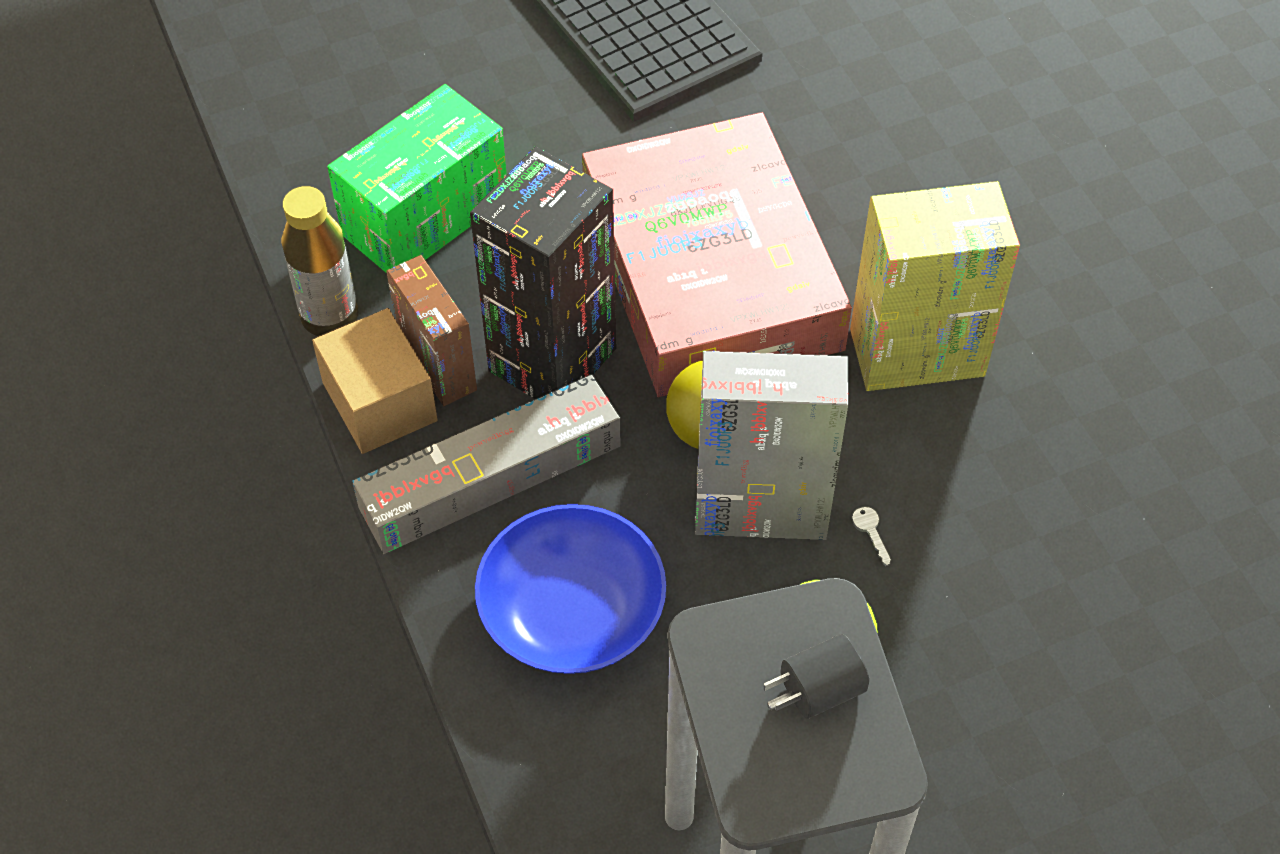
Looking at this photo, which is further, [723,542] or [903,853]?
[723,542]

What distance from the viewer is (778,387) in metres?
1.217

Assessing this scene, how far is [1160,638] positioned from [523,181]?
0.544 meters

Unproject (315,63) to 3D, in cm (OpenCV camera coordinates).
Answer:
(-27.9, -31.2, 161.5)

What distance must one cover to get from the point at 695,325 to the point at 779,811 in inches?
20.03

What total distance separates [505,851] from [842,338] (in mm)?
468

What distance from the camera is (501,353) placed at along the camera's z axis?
140.1 cm

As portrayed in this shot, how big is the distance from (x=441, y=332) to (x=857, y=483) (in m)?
0.322

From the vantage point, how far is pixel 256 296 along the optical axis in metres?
2.275

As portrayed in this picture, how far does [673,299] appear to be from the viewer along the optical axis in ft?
4.606

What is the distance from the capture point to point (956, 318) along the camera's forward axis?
136.3cm

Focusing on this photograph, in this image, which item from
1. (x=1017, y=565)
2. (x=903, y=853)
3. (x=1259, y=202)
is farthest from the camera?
(x=1259, y=202)

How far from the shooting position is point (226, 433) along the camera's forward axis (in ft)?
7.103

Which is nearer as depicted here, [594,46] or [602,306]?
[602,306]

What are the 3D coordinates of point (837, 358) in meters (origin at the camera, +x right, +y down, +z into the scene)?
(0.129, -0.045, 1.229)

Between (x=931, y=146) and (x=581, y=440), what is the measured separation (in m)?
0.424

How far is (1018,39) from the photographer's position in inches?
64.20

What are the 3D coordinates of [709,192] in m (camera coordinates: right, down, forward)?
(0.054, -0.182, 1.462)

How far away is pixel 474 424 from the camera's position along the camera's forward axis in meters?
1.409

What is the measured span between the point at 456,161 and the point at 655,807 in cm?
52.0

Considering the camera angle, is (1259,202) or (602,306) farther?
(1259,202)

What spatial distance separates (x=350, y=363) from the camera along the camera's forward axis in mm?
1371

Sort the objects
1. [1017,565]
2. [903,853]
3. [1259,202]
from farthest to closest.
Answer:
[1259,202]
[1017,565]
[903,853]
